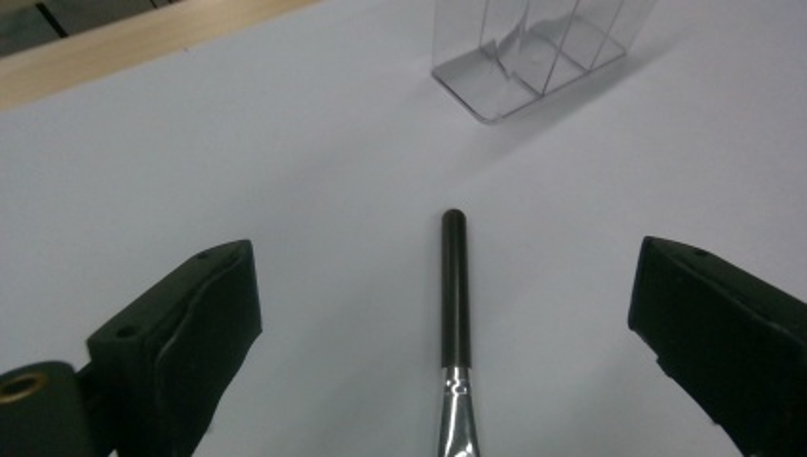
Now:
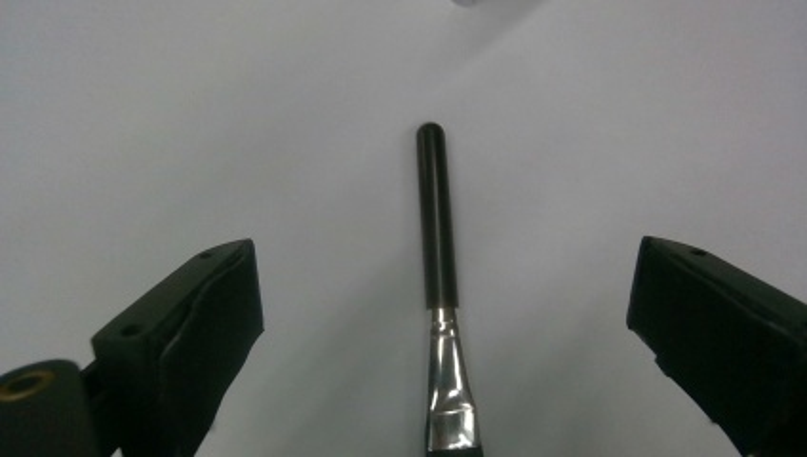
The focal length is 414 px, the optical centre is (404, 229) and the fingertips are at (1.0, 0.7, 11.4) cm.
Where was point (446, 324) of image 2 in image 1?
[460, 381]
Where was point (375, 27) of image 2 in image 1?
[413, 135]
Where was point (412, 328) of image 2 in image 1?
[425, 387]
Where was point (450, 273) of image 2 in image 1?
[466, 334]
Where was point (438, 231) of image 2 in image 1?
[457, 298]
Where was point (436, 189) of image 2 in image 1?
[457, 263]
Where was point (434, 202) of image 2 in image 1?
[455, 274]
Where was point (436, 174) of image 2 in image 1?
[458, 250]
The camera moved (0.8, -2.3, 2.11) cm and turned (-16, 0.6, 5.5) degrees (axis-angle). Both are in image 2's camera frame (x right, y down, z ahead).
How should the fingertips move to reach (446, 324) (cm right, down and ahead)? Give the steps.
Match in image 1: (460, 381)
Lens distortion: small
Corrected for the turn = (460, 381) rotated by (16, -0.6, -5.5) degrees = (461, 254)
Parallax in y = 254 - 324 = -70 px
Pixels from centre = 254 - 229 = 25 px
Depth = (focal length · move down - pixels from centre · move ahead) / parallax = (414 · (-2.3) - 25 · 2.11) / (-70) = (-952.2 - 52.75) / (-70) = -1004.95 / (-70) = 14.4 cm
Right of the camera = (x - centre x) · depth / focal length = (446 - 404) · 14.4 / 414 = 1.5 cm
Down from the camera = (y - centre y) · depth / focal length = (324 - 229) · 14.4 / 414 = 3.3 cm
Offset = (right, down, depth) - fingertips = (1.5, 3.3, 14.4) - (1.0, 0.7, 11.4) = (0.5, 2.6, 3.0) cm
Between the fingers? no
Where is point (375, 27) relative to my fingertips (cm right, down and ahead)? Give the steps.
Match in image 1: (413, 135)
Lens distortion: small
Corrected for the turn = (413, 135) rotated by (16, -0.6, -5.5) degrees = (393, 1)
Parallax in y = 1 - 27 = -26 px
Pixels from centre = 1 - 229 = -228 px
Depth = (focal length · move down - pixels from centre · move ahead) / parallax = (414 · (-2.3) - (-228) · 2.11) / (-26) = (-952.2 - (-481.08)) / (-26) = -471.12 / (-26) = 18.1 cm
Right of the camera = (x - centre x) · depth / focal length = (375 - 404) · 18.1 / 414 = -1.3 cm
Down from the camera = (y - centre y) · depth / focal length = (27 - 229) · 18.1 / 414 = -8.8 cm
Offset = (right, down, depth) - fingertips = (-1.3, -8.8, 18.1) - (1.0, 0.7, 11.4) = (-2.3, -9.5, 6.7) cm
Between the fingers? no
